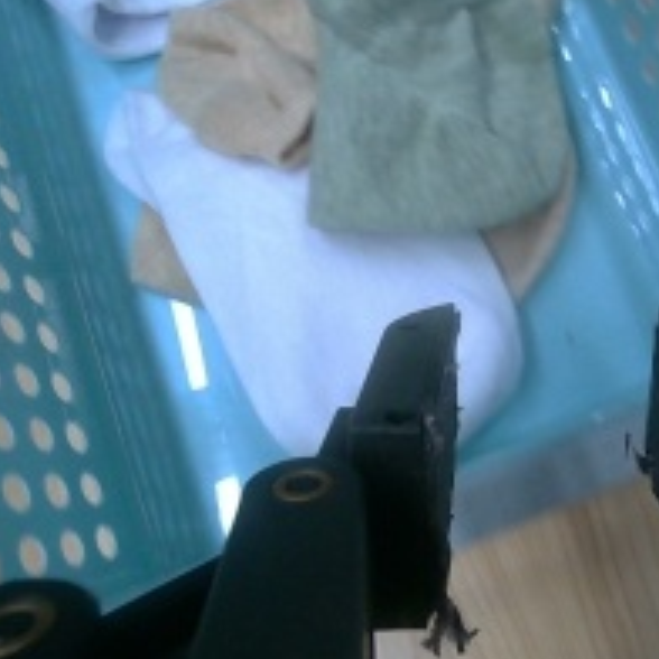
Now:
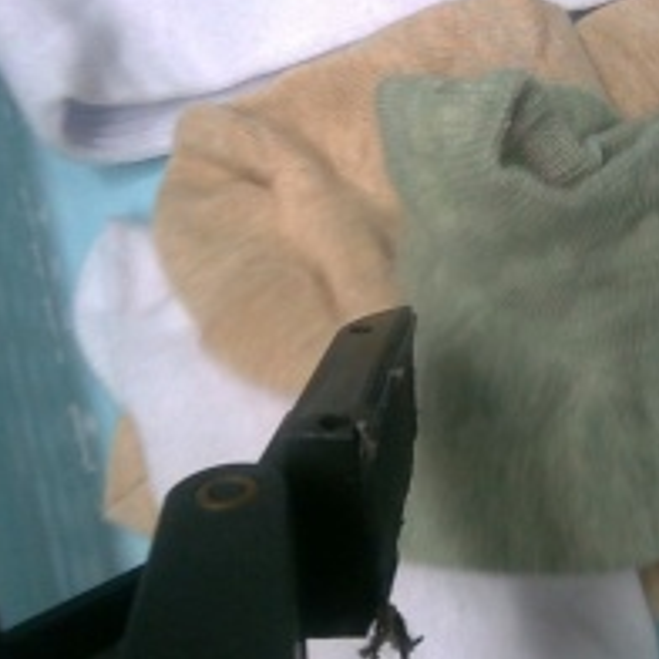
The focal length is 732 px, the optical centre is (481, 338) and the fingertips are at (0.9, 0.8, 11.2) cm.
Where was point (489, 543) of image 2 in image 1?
[385, 208]
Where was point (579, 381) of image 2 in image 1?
[431, 107]
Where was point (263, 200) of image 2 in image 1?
[231, 61]
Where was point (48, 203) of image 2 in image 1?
[80, 90]
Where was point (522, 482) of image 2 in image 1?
[402, 169]
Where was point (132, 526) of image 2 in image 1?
[151, 284]
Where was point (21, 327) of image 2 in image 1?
[65, 172]
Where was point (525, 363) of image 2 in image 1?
[396, 96]
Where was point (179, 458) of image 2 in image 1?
[184, 209]
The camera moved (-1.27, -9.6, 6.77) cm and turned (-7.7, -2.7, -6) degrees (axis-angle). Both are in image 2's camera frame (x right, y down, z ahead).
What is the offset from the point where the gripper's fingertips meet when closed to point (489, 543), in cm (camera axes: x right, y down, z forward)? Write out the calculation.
Same point in image 1: (385, 208)
Lens distortion: small
Without the rotation = (385, 208) rotated by (7.7, 2.7, 6) degrees = (437, 96)
Parallax in y = 96 − 543 = -447 px
Pixels from centre = 96 − 338 = -242 px
Depth = (focal length × move down − pixels from centre × move ahead) / parallax = (732 × (-9.6) − (-242) × 6.77) / (-447) = (-7027.2 − (-1638.34)) / (-447) = -5388.86 / (-447) = 12.1 cm
Right of the camera = (x − centre x) × depth / focal length = (489 − 481) × 12.1 / 732 = 0.1 cm
Down from the camera = (y − centre y) × depth / focal length = (543 − 338) × 12.1 / 732 = 3.4 cm
Offset = (right, down, depth) − fingertips = (0.1, 3.4, 12.1) − (0.9, 0.8, 11.2) = (-0.8, 2.6, 0.9) cm
Between the fingers? no
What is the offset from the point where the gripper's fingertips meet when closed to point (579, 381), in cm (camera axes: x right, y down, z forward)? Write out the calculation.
Same point in image 1: (431, 107)
Lens distortion: small
Without the rotation = (431, 107) rotated by (7.7, 2.7, 6) degrees = (495, -9)
Parallax in y = -9 − 381 = -390 px
Pixels from centre = -9 − 338 = -347 px
Depth = (focal length × move down − pixels from centre × move ahead) / parallax = (732 × (-9.6) − (-347) × 6.77) / (-390) = (-7027.2 − (-2349.19)) / (-390) = -4678.01 / (-390) = 12.0 cm
Right of the camera = (x − centre x) × depth / focal length = (579 − 481) × 12.0 / 732 = 1.6 cm
Down from the camera = (y − centre y) × depth / focal length = (381 − 338) × 12.0 / 732 = 0.7 cm
Offset = (right, down, depth) − fingertips = (1.6, 0.7, 12.0) − (0.9, 0.8, 11.2) = (0.7, -0.1, 0.8) cm
Between the fingers? maybe
